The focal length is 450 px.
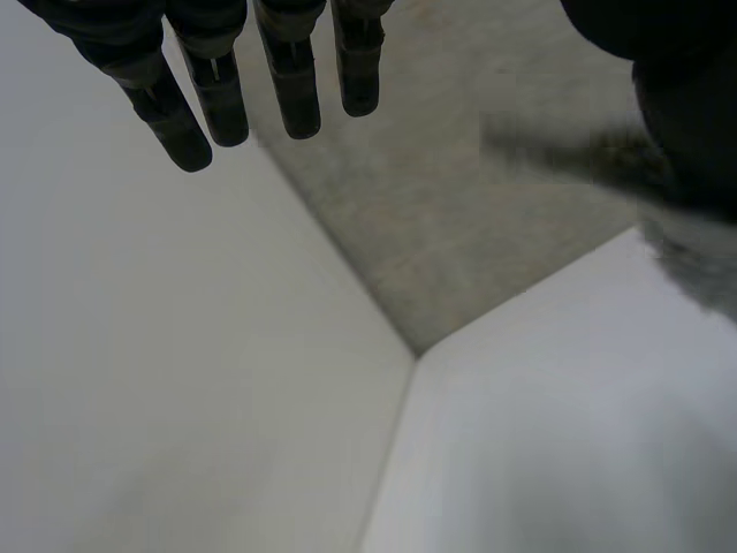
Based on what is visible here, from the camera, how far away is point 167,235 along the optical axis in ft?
1.413

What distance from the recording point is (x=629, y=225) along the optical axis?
621 millimetres

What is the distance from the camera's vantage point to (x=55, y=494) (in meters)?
0.243

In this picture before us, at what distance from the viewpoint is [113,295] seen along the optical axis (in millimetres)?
345

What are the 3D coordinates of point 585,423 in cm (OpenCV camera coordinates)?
(15.9, 10.5, 33.1)

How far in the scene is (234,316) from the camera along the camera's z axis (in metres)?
0.441

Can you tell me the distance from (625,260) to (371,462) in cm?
37.6

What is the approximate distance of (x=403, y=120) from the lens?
0.655m

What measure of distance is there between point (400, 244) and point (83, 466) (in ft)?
1.709

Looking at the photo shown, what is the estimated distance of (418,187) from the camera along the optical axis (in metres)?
0.676

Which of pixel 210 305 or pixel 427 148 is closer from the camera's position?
pixel 210 305

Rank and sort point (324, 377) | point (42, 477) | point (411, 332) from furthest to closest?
point (411, 332), point (324, 377), point (42, 477)

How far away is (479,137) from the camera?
2.098ft

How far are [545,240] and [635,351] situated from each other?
0.314 m

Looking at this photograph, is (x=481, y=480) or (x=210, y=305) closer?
(x=481, y=480)

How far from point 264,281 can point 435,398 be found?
0.248 m

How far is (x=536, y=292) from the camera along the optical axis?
2.103ft

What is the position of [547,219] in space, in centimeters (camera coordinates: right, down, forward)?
(25.5, -8.7, 64.6)

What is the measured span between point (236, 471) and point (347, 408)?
0.179 meters

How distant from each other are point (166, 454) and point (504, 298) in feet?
1.714

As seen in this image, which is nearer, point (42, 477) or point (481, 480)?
point (42, 477)

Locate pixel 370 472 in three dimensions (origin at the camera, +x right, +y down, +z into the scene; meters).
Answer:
(0.001, 0.198, 0.463)

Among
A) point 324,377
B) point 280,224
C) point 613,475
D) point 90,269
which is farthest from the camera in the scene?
point 280,224
